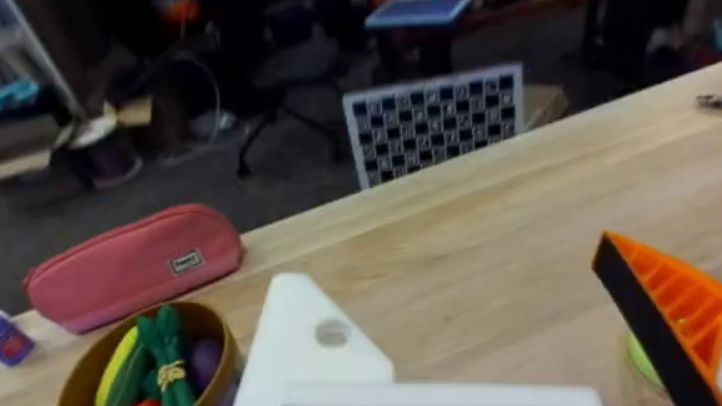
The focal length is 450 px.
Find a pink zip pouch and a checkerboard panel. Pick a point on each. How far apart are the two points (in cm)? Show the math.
Pink zip pouch: pixel (132, 260), depth: about 52.7 cm
Checkerboard panel: pixel (432, 117), depth: about 160.4 cm
Difference in the image plane: about 61.5 cm
Depth difference = 160.4 - 52.7 = 107.7 cm
Distance = sqrt(difference in the image plane^2 + depth difference^2) = sqrt(61.5^2 + 107.7^2) = 124.0 cm
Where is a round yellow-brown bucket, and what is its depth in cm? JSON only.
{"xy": [81, 399], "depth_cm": 37.6}
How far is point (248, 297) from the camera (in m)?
0.55
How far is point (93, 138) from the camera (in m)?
2.58
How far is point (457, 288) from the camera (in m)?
0.50
